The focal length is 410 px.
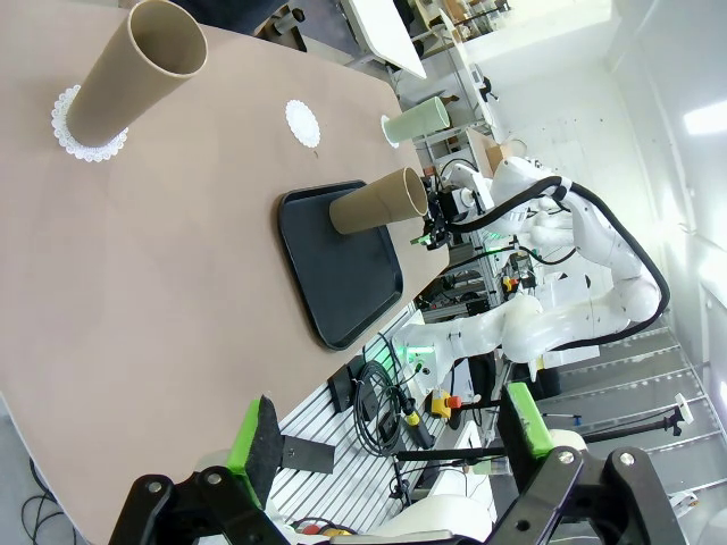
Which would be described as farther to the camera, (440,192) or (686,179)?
(686,179)

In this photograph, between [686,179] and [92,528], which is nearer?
[92,528]

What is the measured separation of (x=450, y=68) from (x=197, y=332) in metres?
4.039

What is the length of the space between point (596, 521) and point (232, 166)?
56.3 cm

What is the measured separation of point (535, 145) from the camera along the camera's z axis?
179.15 inches

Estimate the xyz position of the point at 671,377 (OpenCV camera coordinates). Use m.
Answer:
(3.414, 1.108, 3.509)

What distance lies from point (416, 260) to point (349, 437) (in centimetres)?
45.5

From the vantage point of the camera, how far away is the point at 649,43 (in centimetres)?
286.3

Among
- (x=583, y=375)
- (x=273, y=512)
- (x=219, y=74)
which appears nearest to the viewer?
(x=219, y=74)

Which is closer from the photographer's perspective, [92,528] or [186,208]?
[92,528]

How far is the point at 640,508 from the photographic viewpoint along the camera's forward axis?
66 mm

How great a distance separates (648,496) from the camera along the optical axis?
0.225 ft

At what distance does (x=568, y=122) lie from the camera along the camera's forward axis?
4.248 metres

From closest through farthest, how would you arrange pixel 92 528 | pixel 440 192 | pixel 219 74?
1. pixel 92 528
2. pixel 219 74
3. pixel 440 192

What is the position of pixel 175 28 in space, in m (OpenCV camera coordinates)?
(-0.172, -0.230, 0.305)

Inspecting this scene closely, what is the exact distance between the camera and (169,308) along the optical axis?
0.415 meters

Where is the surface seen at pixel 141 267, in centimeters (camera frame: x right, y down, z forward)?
(-23.3, -1.0, 39.4)

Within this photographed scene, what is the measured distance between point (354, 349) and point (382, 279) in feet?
0.618

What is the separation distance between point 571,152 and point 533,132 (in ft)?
1.757

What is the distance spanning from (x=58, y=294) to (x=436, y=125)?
0.939 metres

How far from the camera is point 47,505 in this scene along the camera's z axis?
366 millimetres

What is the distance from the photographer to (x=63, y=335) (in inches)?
11.97

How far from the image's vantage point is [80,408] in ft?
0.989
